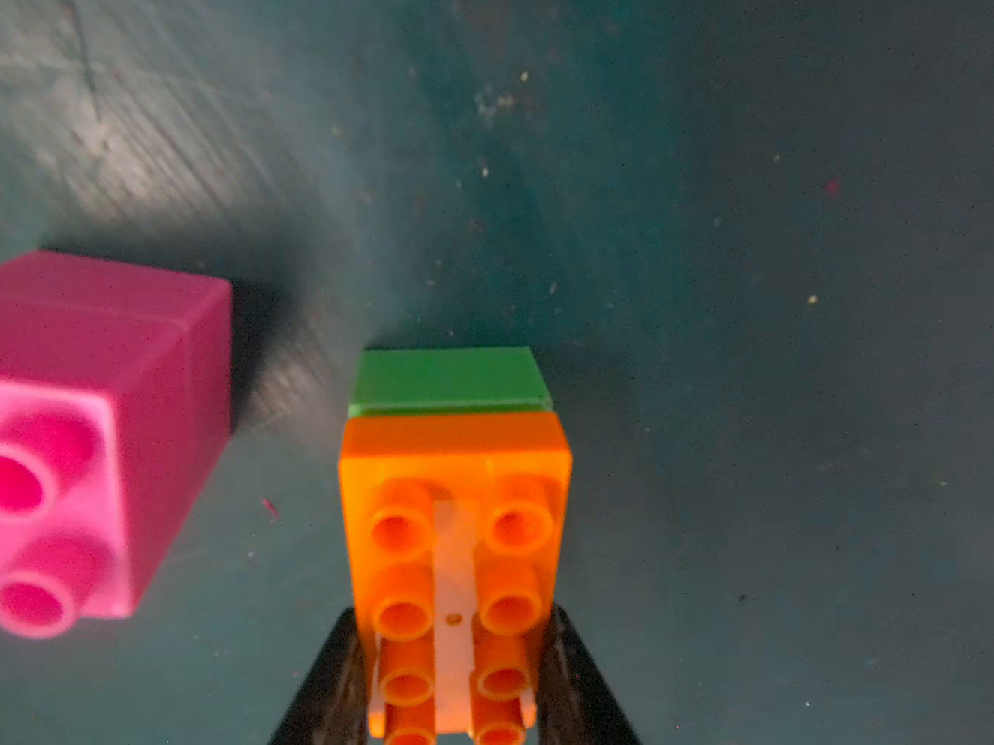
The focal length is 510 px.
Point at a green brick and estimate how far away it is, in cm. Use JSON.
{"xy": [449, 379], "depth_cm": 8.6}
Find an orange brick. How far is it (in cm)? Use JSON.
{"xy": [452, 533], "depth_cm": 7.7}
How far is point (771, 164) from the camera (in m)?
0.09
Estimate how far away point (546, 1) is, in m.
0.08
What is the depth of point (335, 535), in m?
0.12
